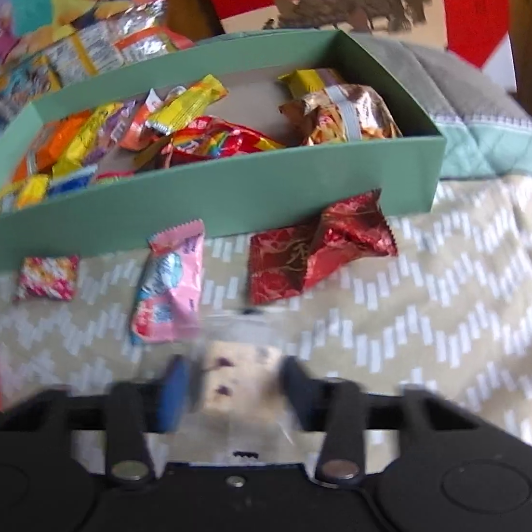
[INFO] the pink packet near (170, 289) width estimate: 3.4 cm
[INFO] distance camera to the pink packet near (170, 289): 19.3 cm
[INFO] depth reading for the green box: 19.5 cm
